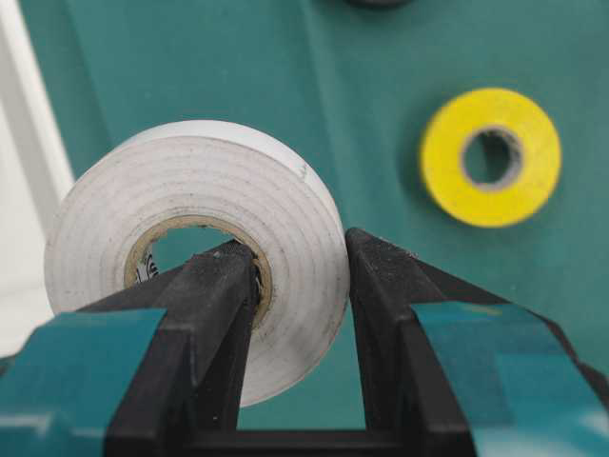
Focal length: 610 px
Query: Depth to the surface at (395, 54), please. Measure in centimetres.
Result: 34.2 centimetres
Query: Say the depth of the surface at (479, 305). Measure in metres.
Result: 0.095 metres
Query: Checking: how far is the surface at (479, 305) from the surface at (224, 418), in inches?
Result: 2.3 inches
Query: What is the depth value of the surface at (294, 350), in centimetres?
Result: 15.1 centimetres
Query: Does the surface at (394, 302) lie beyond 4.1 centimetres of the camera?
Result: yes
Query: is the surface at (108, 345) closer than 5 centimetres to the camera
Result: no
